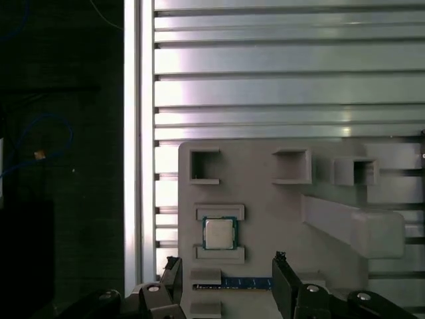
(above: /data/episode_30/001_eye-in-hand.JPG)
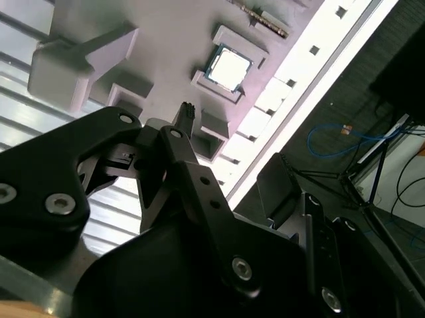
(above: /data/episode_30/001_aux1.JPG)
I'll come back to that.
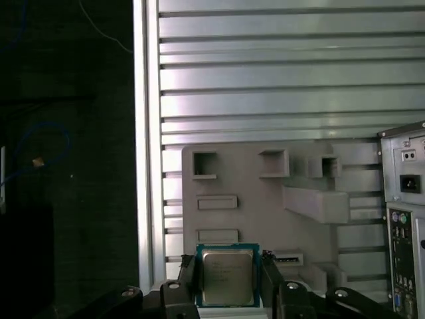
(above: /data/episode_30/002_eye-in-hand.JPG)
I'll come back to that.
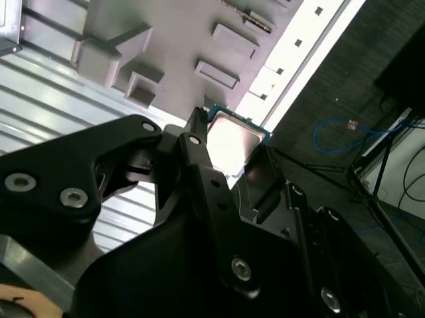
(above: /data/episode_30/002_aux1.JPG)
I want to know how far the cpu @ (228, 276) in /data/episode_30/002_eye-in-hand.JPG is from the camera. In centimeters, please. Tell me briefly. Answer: 14.8 cm or so.
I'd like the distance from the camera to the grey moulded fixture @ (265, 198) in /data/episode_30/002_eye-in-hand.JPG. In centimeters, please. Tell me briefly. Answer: 37.1 cm, roughly.
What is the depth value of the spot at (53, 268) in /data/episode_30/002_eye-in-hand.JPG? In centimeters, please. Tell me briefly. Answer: I'd say 118.1 cm.
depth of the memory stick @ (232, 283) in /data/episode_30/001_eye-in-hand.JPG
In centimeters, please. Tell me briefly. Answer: I'd estimate 28.4 cm.
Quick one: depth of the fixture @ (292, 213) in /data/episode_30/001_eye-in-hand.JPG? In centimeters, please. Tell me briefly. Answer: Its depth is about 30.1 cm.
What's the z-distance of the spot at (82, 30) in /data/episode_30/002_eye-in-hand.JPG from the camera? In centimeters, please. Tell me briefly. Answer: It's about 124.8 cm away.
